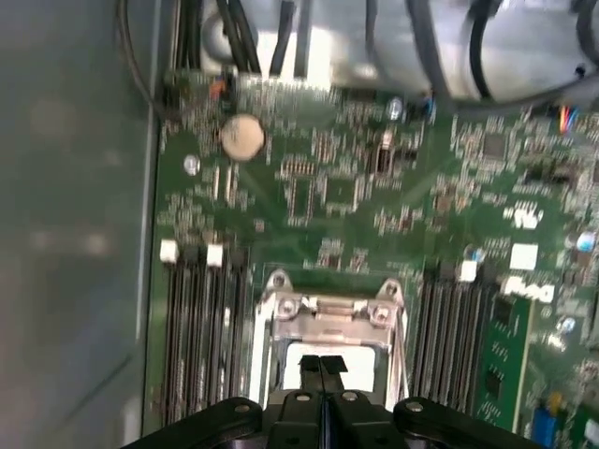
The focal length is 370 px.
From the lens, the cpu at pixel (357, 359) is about 7.1 in away.
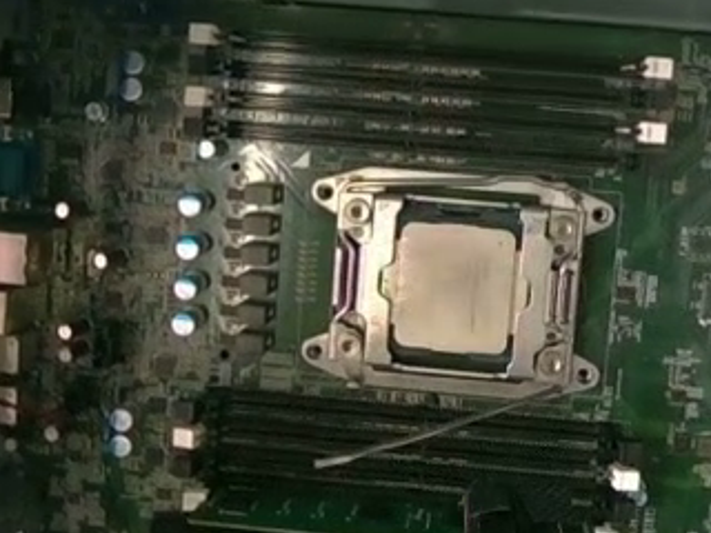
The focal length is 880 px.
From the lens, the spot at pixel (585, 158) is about 11.4 in away.
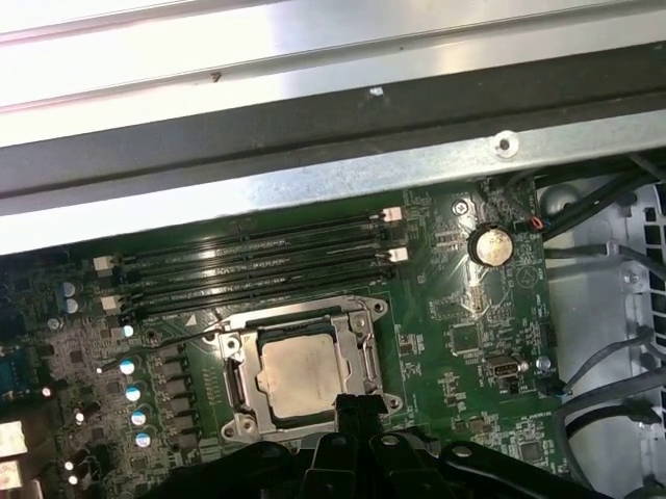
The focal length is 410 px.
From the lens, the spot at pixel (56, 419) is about 9.0 in away.
